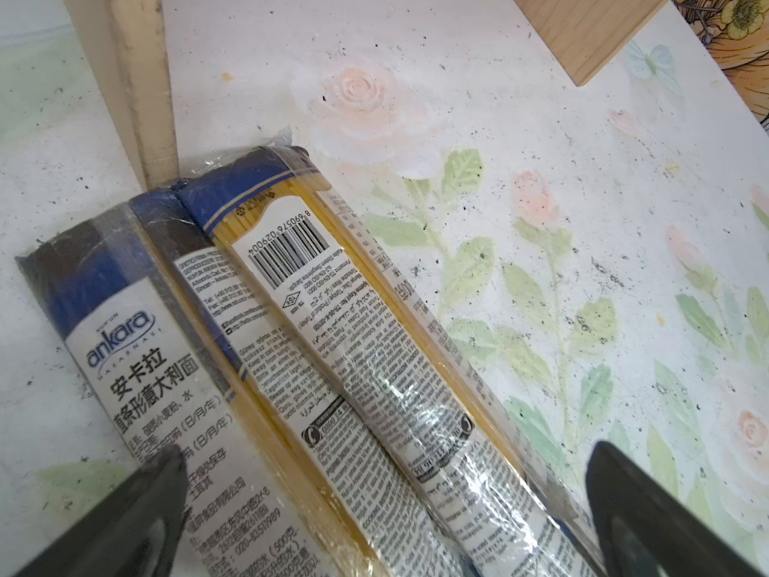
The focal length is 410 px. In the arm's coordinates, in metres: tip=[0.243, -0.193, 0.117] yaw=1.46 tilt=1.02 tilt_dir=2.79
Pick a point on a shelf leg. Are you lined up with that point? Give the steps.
Shelf leg: pixel (131, 26)
Spot straight below the gripper: (320, 477)
Offset right in the picture: about -0.080 m
Offset up in the picture: about 0.106 m
Picture right, in the arm's axes = (cos(yaw), sin(yaw)) = (cos(1.46), sin(1.46)) = (0.111, 0.994)
Picture up, in the arm's axes = (-sin(yaw), cos(yaw)) = (-0.994, 0.111)
Move = offset right * picture right + offset up * picture up = -0.080 * (0.111, 0.994) + 0.106 * (-0.994, 0.111) = (-0.114, -0.068) m
Target = tip + move = (0.243, -0.193) + (-0.114, -0.068) = (0.129, -0.261) m
Distance to move = sqrt((-0.114)^2 + (-0.068)^2) = 0.133 m
Lined up (within 0.02 m)? 0.133 >= 0.02, so no
